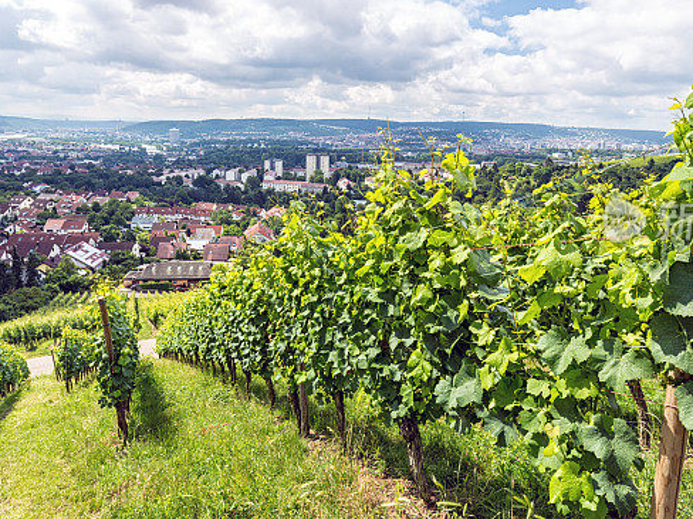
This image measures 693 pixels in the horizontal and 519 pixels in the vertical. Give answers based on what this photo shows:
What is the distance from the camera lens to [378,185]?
3857mm

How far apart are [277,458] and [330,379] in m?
1.04

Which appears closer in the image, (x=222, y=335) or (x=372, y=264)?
(x=372, y=264)

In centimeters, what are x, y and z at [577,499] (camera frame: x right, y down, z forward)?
(123, 126, 244)

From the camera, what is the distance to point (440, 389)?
10.8 feet

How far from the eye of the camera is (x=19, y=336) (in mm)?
35729

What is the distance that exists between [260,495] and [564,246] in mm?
3714

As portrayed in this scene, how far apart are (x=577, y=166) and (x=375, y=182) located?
7.81 ft

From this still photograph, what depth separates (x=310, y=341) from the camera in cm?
520

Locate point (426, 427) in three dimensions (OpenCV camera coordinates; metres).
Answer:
(0.94, 1.93, 5.27)

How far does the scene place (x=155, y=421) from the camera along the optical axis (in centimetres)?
796

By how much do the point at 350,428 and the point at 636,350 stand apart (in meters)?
3.89

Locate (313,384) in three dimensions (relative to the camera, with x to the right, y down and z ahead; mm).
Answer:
(-377, 1403, 5130)

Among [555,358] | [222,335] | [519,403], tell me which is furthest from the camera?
[222,335]

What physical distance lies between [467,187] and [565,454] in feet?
5.83

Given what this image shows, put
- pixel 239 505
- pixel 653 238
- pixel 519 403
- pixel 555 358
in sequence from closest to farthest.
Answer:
1. pixel 653 238
2. pixel 555 358
3. pixel 519 403
4. pixel 239 505

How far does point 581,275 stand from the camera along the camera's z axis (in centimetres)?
266

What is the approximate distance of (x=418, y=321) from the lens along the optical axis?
346cm

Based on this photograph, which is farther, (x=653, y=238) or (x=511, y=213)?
(x=511, y=213)

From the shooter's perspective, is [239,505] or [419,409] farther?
[239,505]

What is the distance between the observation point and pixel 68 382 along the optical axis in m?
16.5

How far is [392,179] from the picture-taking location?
12.4 ft

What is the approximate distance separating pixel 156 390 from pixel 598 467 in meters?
10.0
